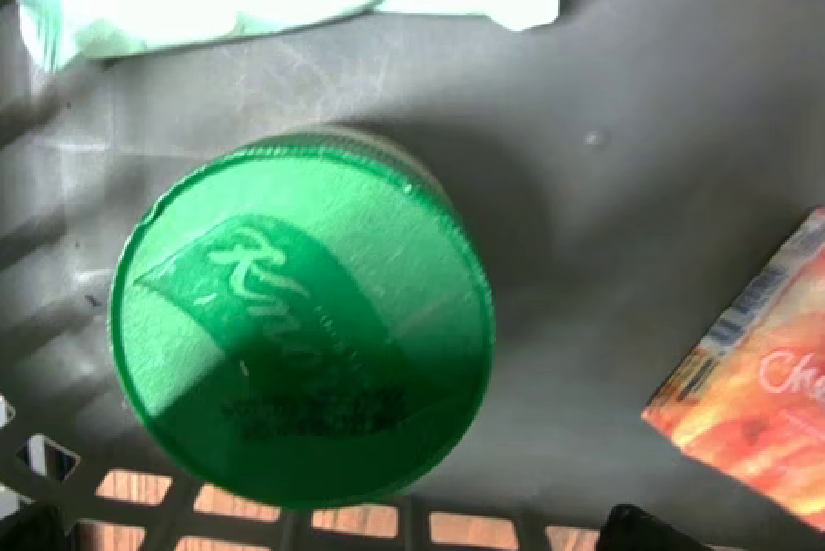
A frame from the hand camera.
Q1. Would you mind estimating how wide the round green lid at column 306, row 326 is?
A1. Something like 6.3 cm.

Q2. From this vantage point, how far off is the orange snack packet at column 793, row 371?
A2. Roughly 15.1 cm from the viewpoint.

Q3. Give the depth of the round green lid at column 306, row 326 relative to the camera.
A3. The camera is 9.4 cm from the round green lid at column 306, row 326.

